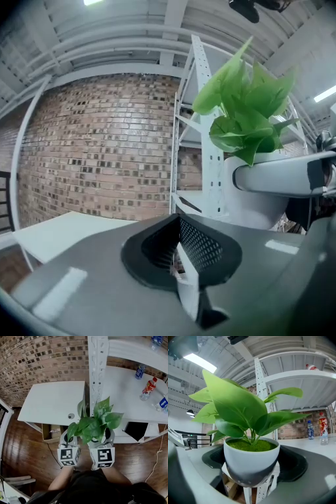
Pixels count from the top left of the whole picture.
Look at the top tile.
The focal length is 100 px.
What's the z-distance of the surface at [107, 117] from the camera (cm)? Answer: Approx. 83.4 cm.
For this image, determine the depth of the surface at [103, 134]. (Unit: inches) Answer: Approx. 32.1 in.
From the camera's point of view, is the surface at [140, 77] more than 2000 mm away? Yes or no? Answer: No.
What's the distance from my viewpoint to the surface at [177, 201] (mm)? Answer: Approx. 504 mm.
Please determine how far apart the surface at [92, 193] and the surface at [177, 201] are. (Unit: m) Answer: Approx. 0.745 m.
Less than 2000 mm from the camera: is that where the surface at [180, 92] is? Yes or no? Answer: Yes.
